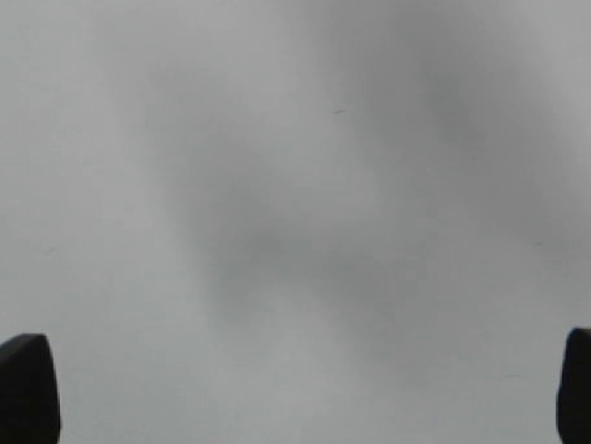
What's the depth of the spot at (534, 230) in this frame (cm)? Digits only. 24.9
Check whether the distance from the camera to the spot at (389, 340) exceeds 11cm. yes
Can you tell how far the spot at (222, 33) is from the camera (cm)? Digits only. 27.0
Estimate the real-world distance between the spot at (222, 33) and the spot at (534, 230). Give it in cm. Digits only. 15.0
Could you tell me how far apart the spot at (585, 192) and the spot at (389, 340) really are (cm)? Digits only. 9.5
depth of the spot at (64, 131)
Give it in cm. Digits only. 27.1
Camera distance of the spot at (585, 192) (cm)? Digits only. 24.8
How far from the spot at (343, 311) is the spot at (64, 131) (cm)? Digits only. 13.7
